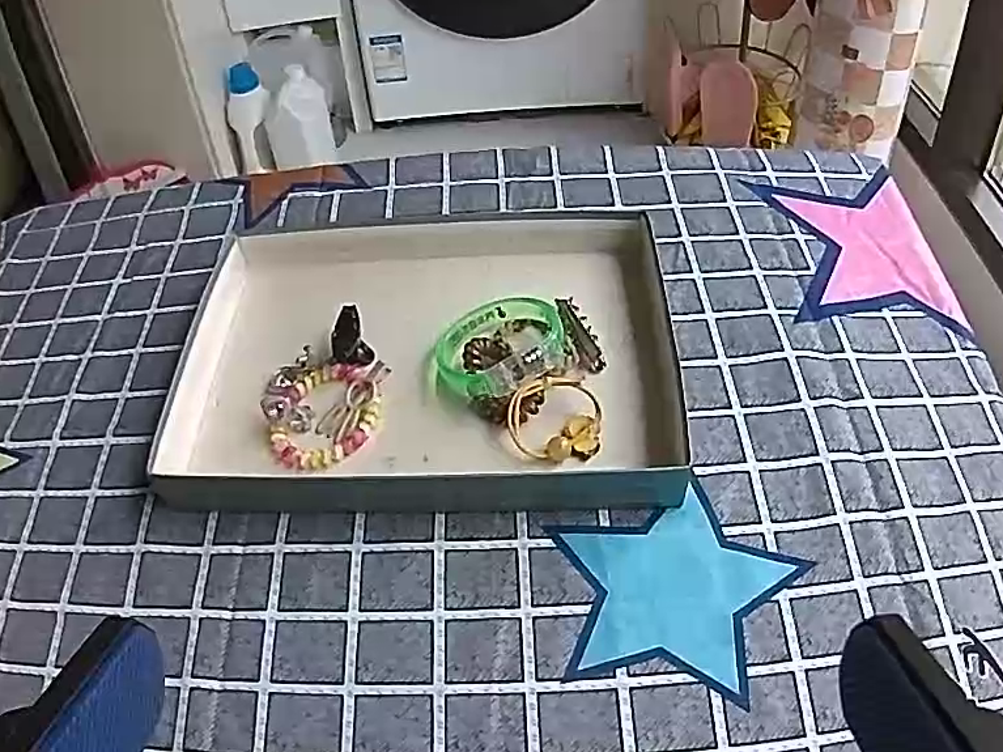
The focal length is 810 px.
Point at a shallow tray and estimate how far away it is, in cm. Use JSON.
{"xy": [276, 290], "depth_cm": 54.8}
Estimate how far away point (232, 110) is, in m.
1.455
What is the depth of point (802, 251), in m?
0.546
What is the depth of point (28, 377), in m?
0.516
